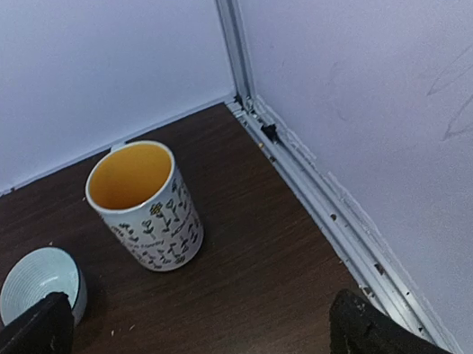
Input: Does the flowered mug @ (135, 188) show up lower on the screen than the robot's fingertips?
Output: no
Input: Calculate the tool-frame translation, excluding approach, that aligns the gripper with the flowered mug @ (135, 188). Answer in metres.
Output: 0.07 metres left; 0.08 metres down
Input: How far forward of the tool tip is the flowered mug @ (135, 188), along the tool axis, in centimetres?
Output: about 21 centimetres
